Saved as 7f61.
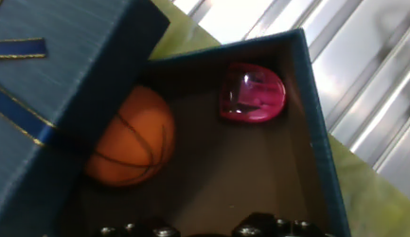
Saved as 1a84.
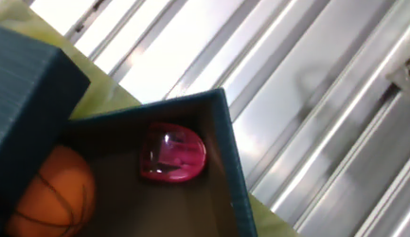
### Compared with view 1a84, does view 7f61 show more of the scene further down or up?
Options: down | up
down

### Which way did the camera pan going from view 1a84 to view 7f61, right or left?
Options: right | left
left

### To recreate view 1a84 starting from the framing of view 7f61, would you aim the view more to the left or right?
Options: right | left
right

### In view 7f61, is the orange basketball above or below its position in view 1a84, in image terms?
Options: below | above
above

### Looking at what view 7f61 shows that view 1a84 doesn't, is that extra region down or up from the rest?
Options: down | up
down

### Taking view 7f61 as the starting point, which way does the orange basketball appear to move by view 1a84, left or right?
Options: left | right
left

